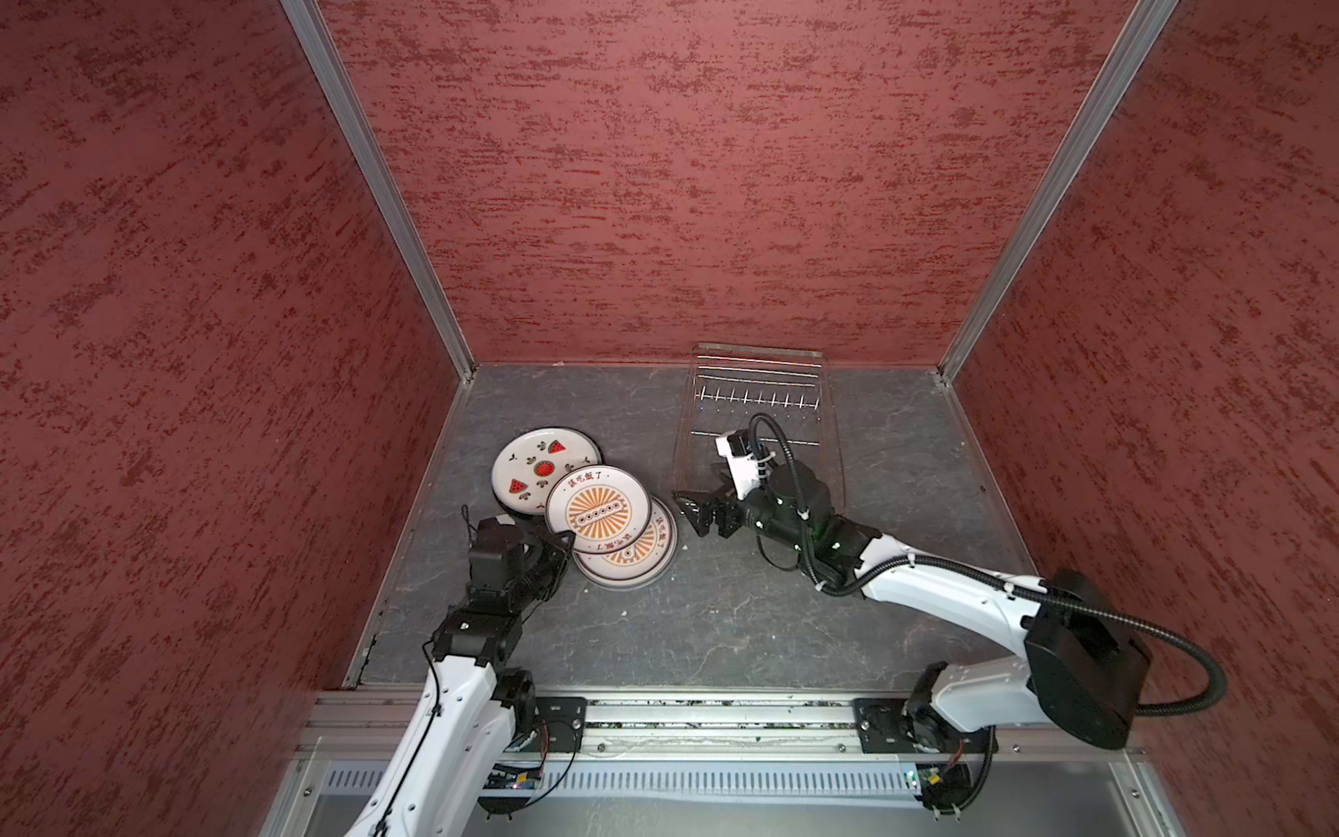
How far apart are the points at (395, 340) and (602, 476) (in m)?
0.491
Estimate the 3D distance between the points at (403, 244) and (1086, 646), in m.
1.191
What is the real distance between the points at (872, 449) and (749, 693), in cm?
56.6
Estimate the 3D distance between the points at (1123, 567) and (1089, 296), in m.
0.443
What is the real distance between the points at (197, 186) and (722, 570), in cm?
89.6
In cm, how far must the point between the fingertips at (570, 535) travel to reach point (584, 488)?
9.5
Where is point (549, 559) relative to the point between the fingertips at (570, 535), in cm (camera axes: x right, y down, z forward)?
-0.8, 1.0, -10.2
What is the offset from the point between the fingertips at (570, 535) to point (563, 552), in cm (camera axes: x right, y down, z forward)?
1.5, -0.3, -11.3
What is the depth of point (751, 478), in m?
0.705
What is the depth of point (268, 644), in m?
0.680
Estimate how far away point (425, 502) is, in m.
1.044
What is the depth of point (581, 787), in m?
0.710
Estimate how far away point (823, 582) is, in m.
0.603
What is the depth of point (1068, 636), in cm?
42.7
